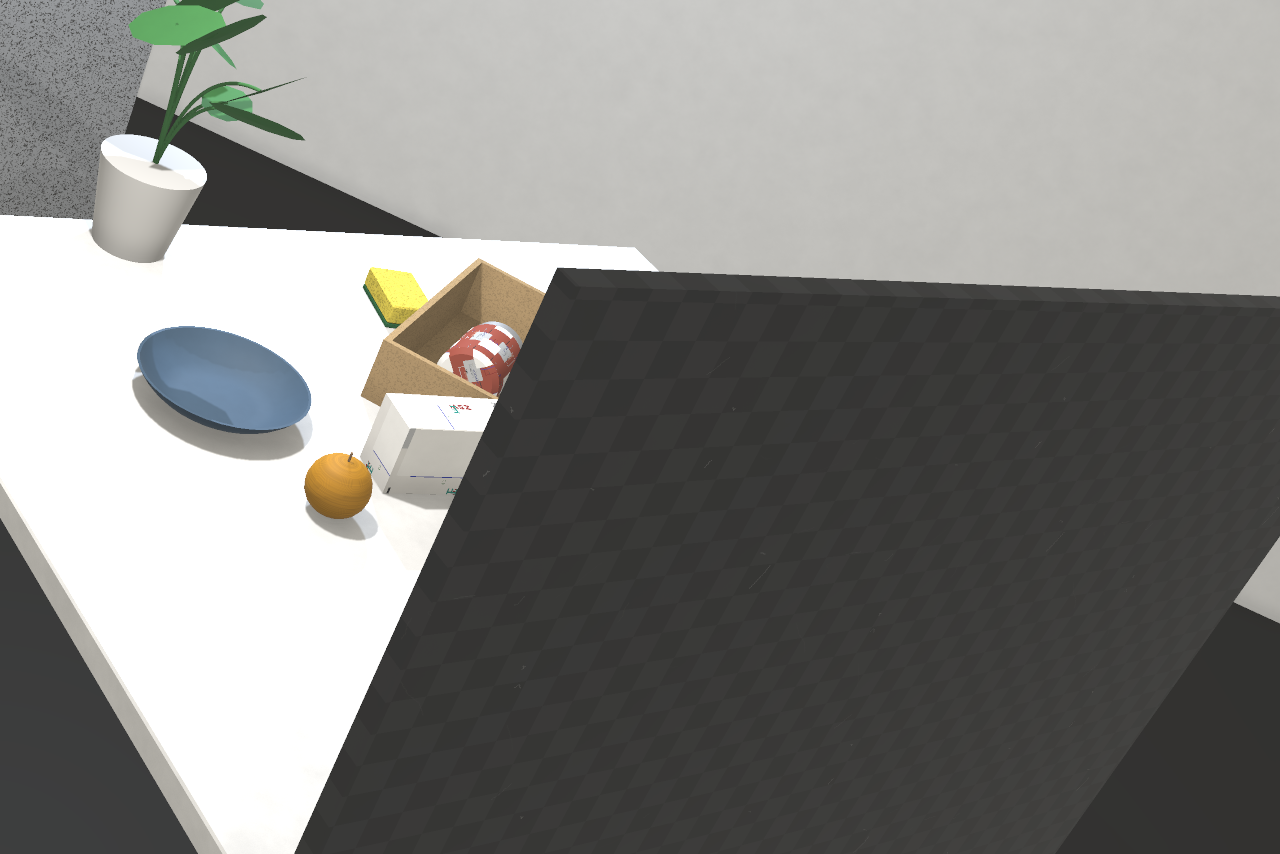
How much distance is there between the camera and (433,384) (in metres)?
2.030

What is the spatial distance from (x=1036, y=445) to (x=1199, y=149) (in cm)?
287.4

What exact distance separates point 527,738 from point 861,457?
1.057 ft

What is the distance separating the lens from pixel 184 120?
2.045 metres

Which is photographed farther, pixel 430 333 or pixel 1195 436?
pixel 430 333

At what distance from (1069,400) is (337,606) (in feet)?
2.232

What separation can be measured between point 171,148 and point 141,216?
10.9 cm

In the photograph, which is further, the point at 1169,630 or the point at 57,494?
the point at 1169,630

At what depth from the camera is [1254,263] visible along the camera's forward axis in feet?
14.135

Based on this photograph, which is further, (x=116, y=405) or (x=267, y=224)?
(x=267, y=224)

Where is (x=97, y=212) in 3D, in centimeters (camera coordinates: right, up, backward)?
(-59.6, 23.6, -208.2)

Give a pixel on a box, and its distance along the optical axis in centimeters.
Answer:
(424, 442), 190.3 centimeters

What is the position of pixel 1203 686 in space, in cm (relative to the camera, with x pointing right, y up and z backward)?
(126.3, -58.2, -424.5)

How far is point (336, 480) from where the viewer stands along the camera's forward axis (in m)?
1.809

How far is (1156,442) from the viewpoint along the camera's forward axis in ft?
5.561

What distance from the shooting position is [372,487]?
192.0 centimetres

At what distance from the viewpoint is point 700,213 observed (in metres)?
4.442

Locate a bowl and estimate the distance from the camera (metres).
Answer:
[223,380], 1.964 metres

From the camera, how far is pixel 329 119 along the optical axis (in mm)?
4469
